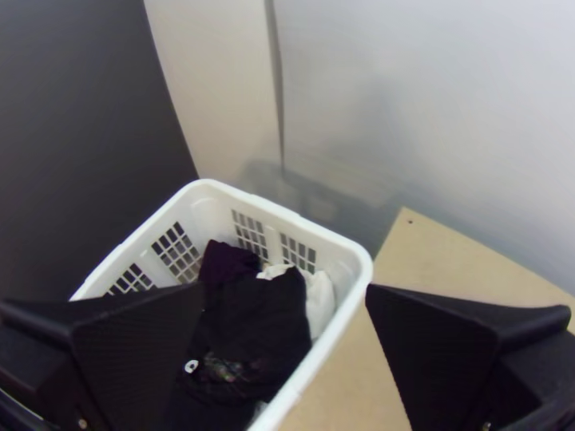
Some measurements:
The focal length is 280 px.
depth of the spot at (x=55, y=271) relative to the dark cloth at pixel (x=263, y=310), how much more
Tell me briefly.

0.364 m.

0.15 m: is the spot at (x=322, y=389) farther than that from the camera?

Yes

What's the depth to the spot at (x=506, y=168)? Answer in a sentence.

I'd say 0.390 m.

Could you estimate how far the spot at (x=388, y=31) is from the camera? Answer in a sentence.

The camera is 0.383 m from the spot at (x=388, y=31).

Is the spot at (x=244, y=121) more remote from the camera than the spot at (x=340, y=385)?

Yes

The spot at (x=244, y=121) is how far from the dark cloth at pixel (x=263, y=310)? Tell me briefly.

Roughly 0.581 m in a straight line.

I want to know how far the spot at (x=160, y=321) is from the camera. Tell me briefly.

About 0.071 m.

